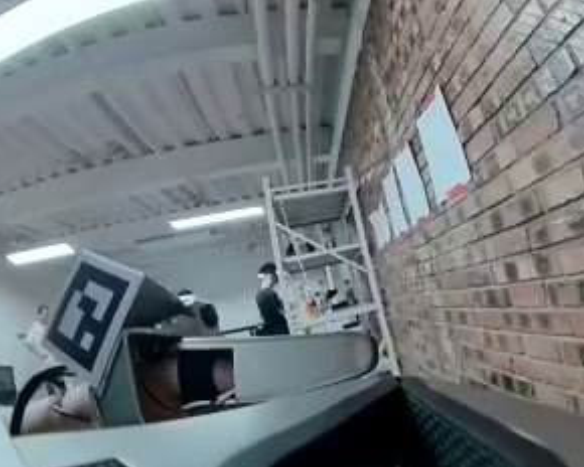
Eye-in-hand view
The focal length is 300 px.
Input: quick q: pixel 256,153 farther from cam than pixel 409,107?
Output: Yes.
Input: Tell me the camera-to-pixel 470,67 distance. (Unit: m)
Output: 0.54m from the camera.
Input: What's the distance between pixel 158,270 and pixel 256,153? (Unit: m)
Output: The distance is about 2.25m.
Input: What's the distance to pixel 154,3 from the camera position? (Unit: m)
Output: Its depth is about 1.62m.
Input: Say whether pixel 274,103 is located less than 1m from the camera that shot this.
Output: No.
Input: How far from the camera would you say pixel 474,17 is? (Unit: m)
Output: 0.48m.
